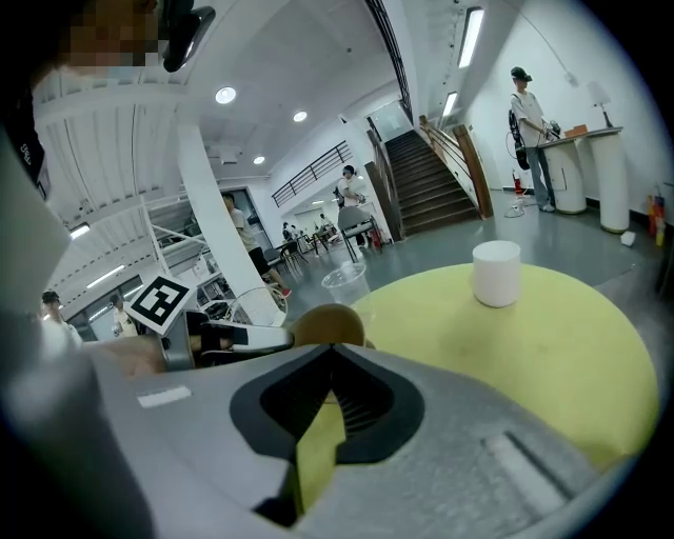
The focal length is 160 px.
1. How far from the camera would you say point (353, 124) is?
About 2.39 meters
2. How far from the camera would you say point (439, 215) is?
About 2.11 meters
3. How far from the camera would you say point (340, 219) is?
About 2.11 meters
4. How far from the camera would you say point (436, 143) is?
About 2.69 meters
